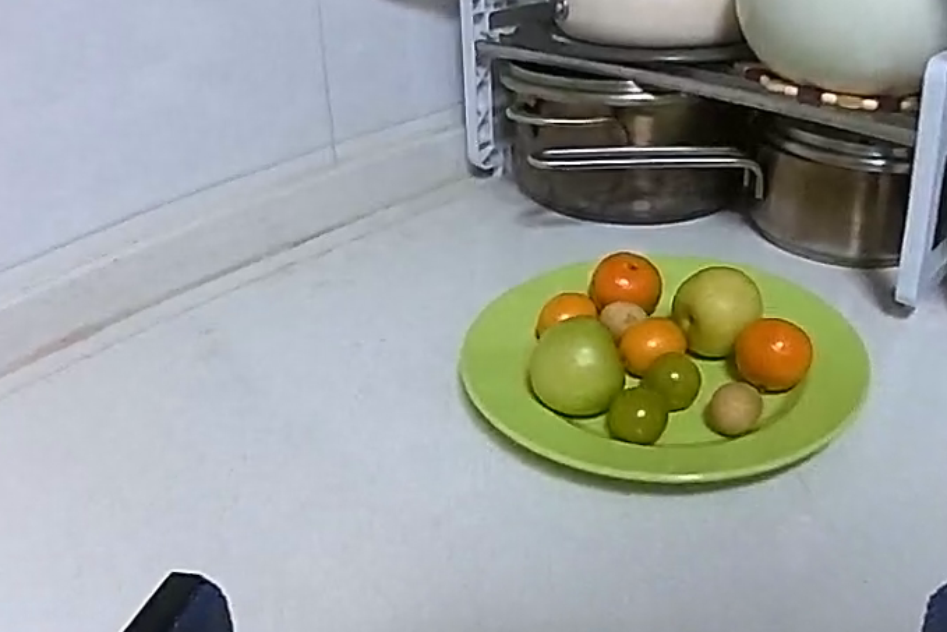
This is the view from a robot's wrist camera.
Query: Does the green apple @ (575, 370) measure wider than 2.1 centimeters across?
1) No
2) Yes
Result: 2
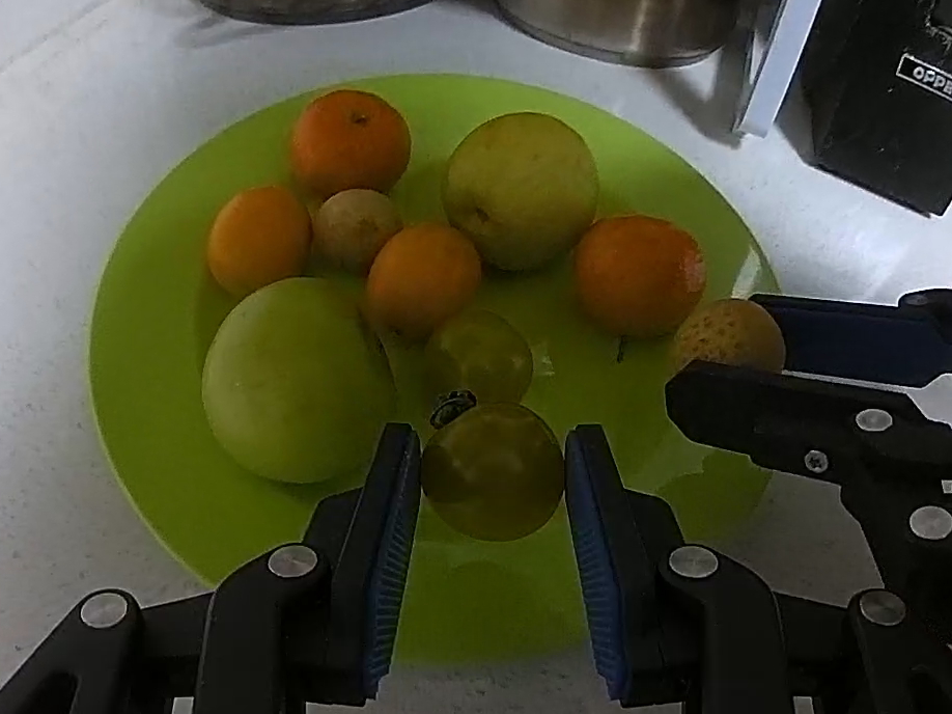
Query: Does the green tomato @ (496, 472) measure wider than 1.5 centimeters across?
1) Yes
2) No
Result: 1
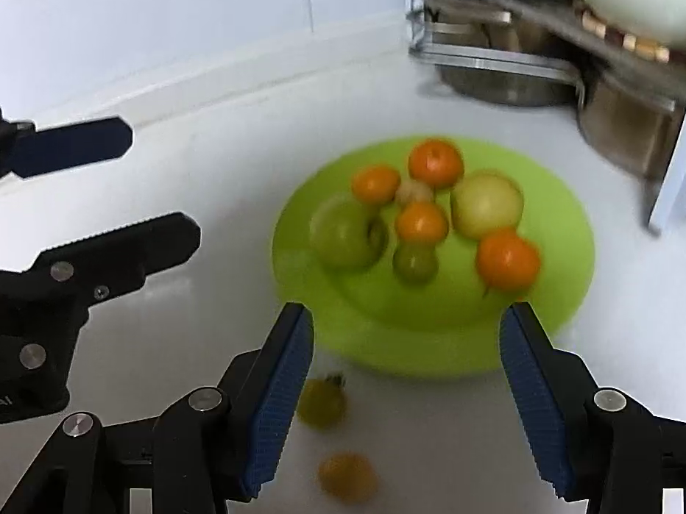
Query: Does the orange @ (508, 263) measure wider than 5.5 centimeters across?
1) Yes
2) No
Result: 2
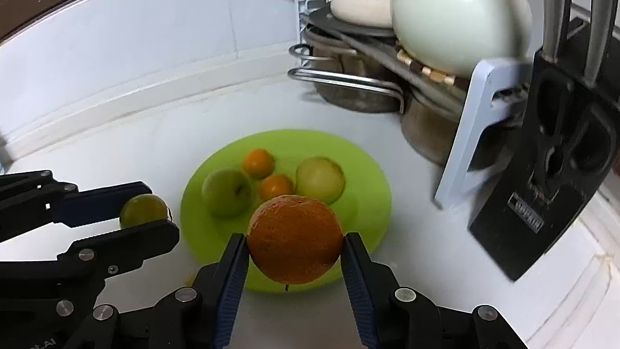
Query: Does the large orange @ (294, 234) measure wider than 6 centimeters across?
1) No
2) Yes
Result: 1
